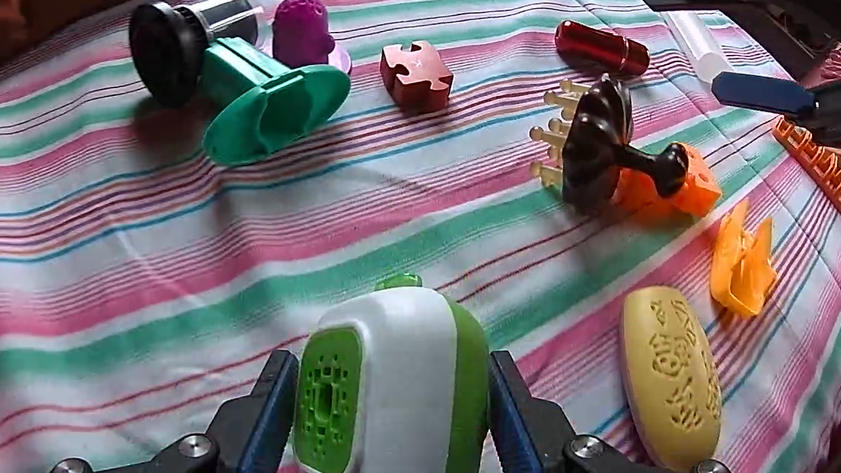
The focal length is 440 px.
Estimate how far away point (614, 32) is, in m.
0.312
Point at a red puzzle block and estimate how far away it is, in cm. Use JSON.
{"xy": [415, 74], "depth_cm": 21.9}
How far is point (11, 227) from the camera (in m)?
0.151
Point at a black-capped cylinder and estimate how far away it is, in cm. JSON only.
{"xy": [190, 35], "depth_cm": 18.0}
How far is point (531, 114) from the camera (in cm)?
23.4
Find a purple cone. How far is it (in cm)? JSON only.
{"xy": [299, 29], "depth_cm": 20.5}
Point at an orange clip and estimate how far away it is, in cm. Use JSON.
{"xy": [741, 269], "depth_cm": 17.1}
